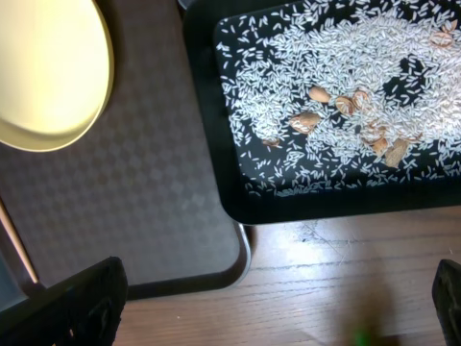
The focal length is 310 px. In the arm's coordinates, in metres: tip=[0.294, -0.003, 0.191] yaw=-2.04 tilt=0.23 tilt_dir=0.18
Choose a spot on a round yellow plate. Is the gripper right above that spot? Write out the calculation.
Round yellow plate: at (42, 59)
Where the gripper would land: (306, 157)
Offset right in the picture: about -0.259 m
Offset up in the picture: about 0.088 m
Picture right, in the arm's axes = (cos(yaw), sin(yaw)) = (cos(-2.04), sin(-2.04)) = (-0.452, -0.892)
Picture up, in the arm's axes = (-sin(yaw), cos(yaw)) = (0.892, -0.452)
Move = offset right * picture right + offset up * picture up = -0.259 * (-0.452, -0.892) + 0.088 * (0.892, -0.452) = (0.196, 0.191) m
New position = tip + move = (0.294, -0.003) + (0.196, 0.191) = (0.490, 0.188) m
Distance to move = sqrt(0.196^2 + 0.191^2) = 0.274 m
Lined up (within 0.02 m)? 0.274 >= 0.02, so no
